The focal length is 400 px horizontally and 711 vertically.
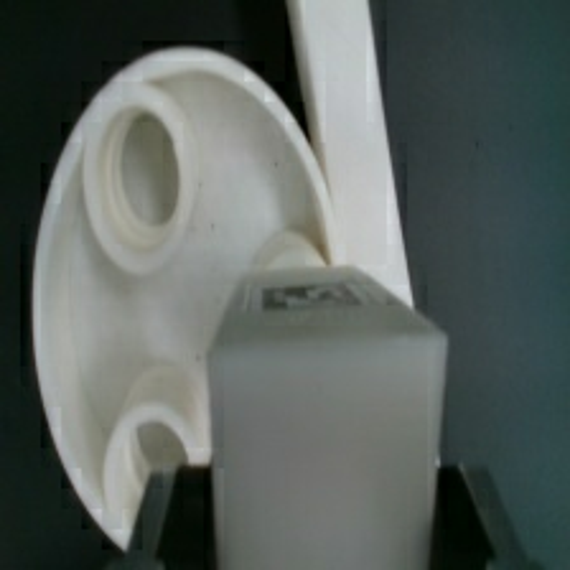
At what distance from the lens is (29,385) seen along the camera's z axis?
15.8 cm

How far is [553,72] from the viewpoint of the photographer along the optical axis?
163mm

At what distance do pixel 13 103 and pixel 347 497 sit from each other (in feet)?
0.47

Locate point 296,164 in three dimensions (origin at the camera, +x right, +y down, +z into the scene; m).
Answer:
(0.002, -0.022, 0.136)

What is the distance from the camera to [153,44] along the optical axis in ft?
0.48

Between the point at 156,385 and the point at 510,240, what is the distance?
148 mm

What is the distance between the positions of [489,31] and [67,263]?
0.17m

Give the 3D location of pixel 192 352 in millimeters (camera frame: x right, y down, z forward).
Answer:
(-37, 16, 155)

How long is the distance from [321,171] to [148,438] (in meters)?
0.09

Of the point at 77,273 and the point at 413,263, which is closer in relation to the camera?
the point at 77,273

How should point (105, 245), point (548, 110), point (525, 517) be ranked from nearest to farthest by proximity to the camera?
point (105, 245) → point (548, 110) → point (525, 517)

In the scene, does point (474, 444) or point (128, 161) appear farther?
point (474, 444)

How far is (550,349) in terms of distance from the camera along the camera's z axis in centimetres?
17.8

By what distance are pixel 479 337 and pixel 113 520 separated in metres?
0.15

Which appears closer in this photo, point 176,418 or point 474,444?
point 176,418

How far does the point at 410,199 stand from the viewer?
163 millimetres

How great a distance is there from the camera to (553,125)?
165mm

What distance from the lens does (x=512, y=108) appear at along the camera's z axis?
0.16m

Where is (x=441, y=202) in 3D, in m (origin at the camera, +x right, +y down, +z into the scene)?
(0.062, -0.018, 0.165)

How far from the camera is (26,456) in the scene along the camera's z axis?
6.38 inches

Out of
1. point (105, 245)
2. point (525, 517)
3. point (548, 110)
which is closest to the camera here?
point (105, 245)

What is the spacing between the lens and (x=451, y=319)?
0.563 feet
